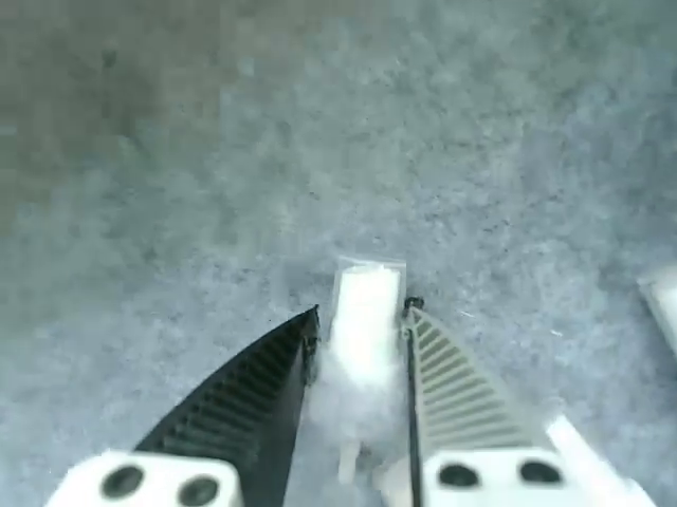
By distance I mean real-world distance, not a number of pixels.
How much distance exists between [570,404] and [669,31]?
91 mm

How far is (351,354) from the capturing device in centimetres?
12.6

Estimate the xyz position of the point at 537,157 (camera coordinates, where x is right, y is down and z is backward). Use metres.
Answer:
(0.049, -0.023, -0.119)

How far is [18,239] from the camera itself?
175 millimetres

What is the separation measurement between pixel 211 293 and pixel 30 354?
83 mm

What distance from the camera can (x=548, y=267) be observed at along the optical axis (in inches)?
4.72

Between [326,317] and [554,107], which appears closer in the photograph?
[554,107]

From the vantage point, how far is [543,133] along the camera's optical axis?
118 millimetres

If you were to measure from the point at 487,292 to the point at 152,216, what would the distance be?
0.349 feet

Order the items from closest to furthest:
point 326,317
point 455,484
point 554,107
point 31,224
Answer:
point 455,484 < point 554,107 < point 326,317 < point 31,224

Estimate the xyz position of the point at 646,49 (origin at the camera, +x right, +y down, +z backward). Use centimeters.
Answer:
(7.1, -4.7, -10.9)

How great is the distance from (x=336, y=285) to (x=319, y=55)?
0.213ft

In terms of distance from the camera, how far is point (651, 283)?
11.2cm

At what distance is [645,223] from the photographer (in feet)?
0.369

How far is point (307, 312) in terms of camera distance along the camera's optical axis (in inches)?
5.23

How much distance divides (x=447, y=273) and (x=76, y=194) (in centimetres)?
12.7

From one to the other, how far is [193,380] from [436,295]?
0.084m

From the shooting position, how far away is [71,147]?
0.164 m

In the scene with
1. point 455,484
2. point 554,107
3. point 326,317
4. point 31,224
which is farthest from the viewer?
point 31,224

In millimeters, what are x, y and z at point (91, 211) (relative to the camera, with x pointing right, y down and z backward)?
(-84, -14, -164)

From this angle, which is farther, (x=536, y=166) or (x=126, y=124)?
(x=126, y=124)

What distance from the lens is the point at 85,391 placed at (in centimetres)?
17.1

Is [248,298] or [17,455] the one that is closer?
[248,298]
